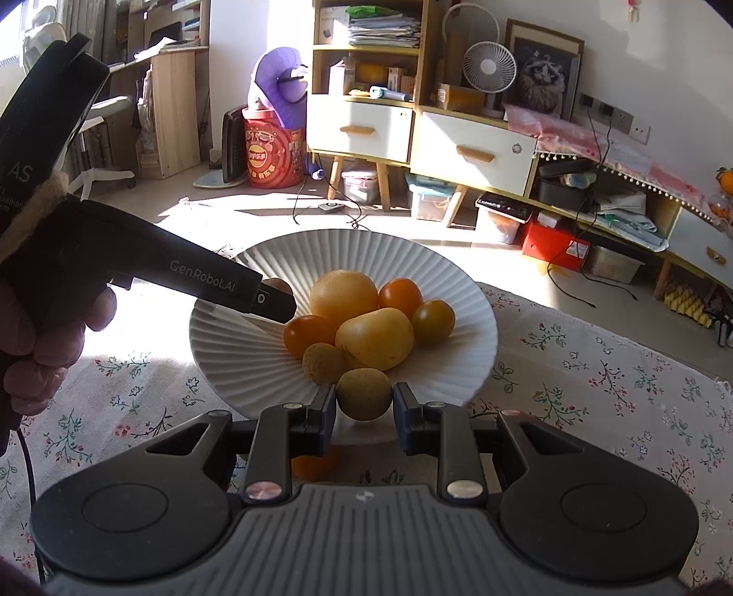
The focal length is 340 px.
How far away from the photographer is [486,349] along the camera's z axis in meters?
0.202

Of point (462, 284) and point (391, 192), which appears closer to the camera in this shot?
point (462, 284)

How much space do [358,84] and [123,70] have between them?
142.8 cm

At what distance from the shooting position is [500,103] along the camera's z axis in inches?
36.47

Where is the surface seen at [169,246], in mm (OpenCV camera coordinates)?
(-63, -21, 97)

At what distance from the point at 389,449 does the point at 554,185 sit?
0.980 metres

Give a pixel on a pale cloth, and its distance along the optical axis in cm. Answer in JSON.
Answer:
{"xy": [596, 367], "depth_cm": 24.5}

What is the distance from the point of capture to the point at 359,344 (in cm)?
19.7

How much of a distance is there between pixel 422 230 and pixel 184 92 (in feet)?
4.697

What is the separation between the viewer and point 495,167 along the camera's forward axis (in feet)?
2.980

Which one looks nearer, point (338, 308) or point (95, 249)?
point (95, 249)

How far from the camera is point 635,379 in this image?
0.232m

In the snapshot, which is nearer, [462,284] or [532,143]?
[462,284]

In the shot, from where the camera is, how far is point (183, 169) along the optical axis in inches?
60.89

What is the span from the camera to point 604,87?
0.771m

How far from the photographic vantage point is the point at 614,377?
23.6cm

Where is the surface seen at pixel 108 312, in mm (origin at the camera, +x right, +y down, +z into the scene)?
(-101, 0, 108)

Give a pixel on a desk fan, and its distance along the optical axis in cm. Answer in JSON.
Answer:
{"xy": [488, 64], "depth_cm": 80.8}

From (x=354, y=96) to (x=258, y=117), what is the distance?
1.388 ft
